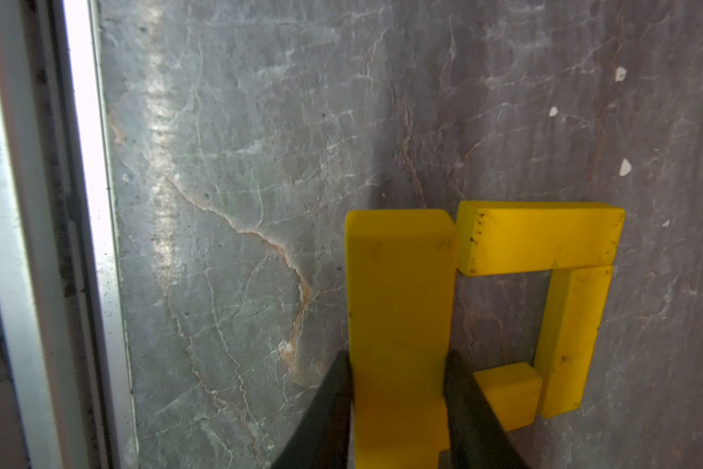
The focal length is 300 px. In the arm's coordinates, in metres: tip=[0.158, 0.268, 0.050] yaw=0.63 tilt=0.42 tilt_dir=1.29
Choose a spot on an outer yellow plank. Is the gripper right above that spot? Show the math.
Outer yellow plank: pixel (511, 236)
Spot straight below the gripper: (396, 371)
Error right in the picture: about 0.063 m
Error up in the picture: about 0.028 m
Picture right, in the arm's axes = (cos(yaw), sin(yaw)) = (cos(0.63), sin(0.63)) = (0.808, 0.589)
Picture up, in the arm's axes = (-sin(yaw), cos(yaw)) = (-0.589, 0.808)
Move = error right * picture right + error up * picture up = 0.063 * (0.808, 0.589) + 0.028 * (-0.589, 0.808) = (0.034, 0.060) m
New position = tip + move = (0.158, 0.268) + (0.034, 0.060) = (0.192, 0.328) m
Length of the move = sqrt(0.034^2 + 0.060^2) = 0.069 m
Lined up (within 0.02 m)? 0.069 >= 0.02, so no
